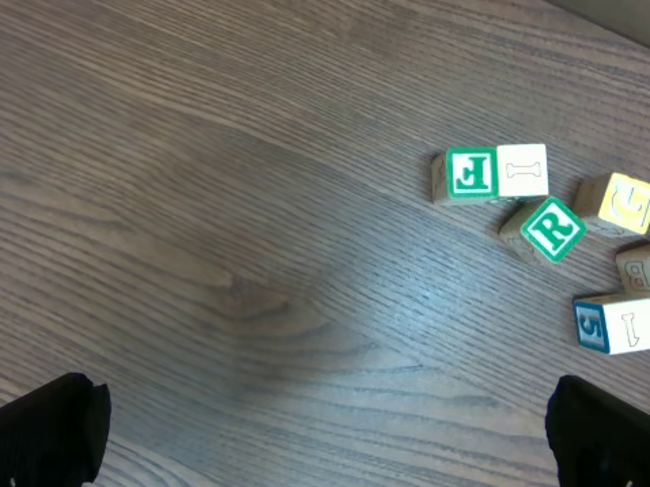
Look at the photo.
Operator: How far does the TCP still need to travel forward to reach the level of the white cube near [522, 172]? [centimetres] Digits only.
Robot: 17.9
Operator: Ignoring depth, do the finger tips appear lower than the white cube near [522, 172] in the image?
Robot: yes
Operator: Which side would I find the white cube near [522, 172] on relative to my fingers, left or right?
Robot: right
